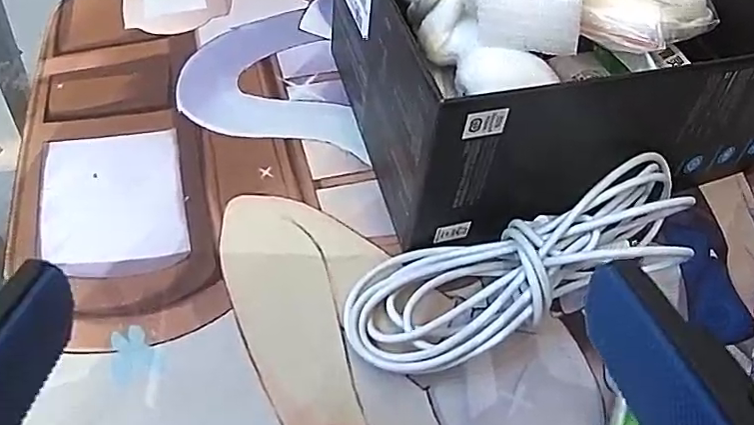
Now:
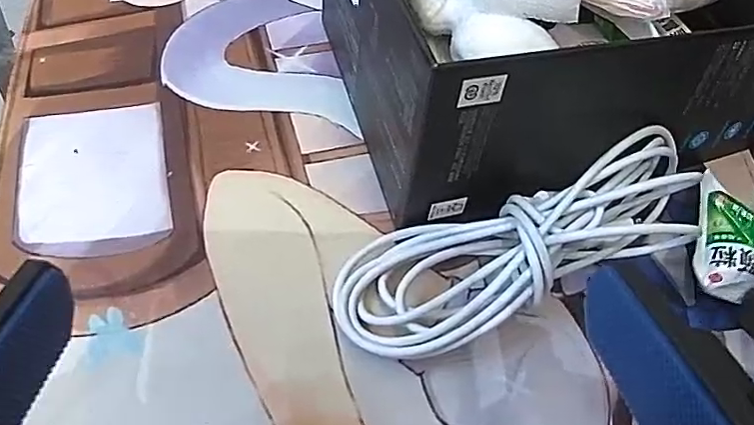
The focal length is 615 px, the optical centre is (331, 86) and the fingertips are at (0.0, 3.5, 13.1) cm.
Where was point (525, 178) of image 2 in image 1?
[526, 204]
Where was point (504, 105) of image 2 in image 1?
[506, 136]
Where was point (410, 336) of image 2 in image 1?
[417, 352]
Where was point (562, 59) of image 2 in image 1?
[561, 93]
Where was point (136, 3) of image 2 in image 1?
[150, 31]
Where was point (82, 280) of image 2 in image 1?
[102, 299]
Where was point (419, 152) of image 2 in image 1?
[426, 181]
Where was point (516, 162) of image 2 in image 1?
[517, 190]
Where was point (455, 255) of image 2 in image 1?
[459, 276]
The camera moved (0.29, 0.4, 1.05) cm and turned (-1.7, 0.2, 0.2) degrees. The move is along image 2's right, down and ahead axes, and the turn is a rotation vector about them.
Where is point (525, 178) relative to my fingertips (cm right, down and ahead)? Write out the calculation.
In image 1: (526, 204)
Lens distortion: small
Corrected for the turn = (526, 204) rotated by (1.7, -0.2, -0.2) degrees = (523, 184)
Parallax in y = 184 - 178 = 6 px, too small to triangulate
Depth ~ 19.0 cm
Right of the camera ~ 6.3 cm
Down from the camera ~ 3.0 cm
From the fingertips = (right, down, depth) - fingertips = (6.3, 3.0, 19.0) - (0.0, 3.5, 13.1) = (6.3, -0.5, 5.9) cm
Between the fingers? no
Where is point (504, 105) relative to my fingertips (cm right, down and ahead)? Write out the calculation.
In image 1: (506, 136)
Lens distortion: too large to triangulate
Depth ~ 16.2 cm
Right of the camera = (x - centre x) * depth / focal length = (504 - 331) * 16.2 / 615 = 4.6 cm
Down from the camera = (y - centre y) * depth / focal length = (105 - 86) * 16.2 / 615 = 0.5 cm
From the fingertips = (right, down, depth) - fingertips = (4.6, 0.5, 16.2) - (0.0, 3.5, 13.1) = (4.6, -3.0, 3.1) cm
Between the fingers? no
